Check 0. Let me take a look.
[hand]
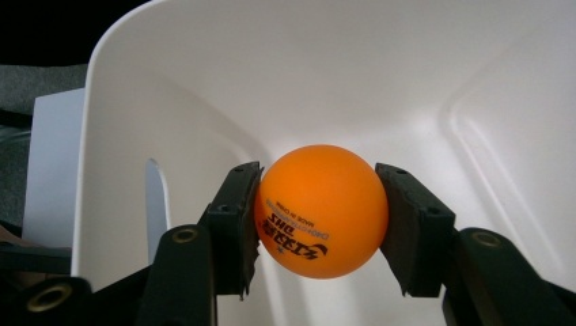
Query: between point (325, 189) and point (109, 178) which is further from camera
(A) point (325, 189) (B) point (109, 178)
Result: B
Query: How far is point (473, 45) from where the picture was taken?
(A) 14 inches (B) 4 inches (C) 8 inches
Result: C
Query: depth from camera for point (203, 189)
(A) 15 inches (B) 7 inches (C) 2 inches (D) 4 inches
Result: B
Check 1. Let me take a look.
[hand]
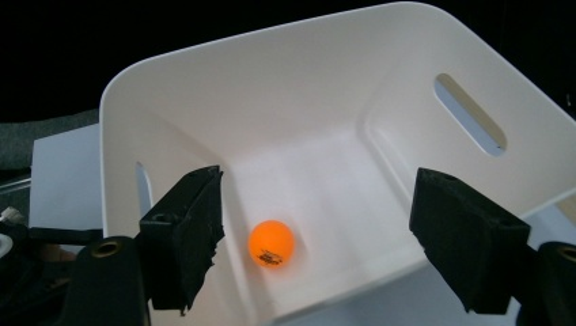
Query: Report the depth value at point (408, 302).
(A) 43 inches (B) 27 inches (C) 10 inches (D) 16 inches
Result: C
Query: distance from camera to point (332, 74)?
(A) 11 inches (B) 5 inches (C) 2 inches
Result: A
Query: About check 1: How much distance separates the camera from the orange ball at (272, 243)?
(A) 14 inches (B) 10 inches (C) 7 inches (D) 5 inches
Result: B
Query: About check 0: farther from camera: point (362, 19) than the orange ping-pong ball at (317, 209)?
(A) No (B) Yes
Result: B
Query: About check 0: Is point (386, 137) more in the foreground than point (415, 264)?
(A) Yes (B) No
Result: B
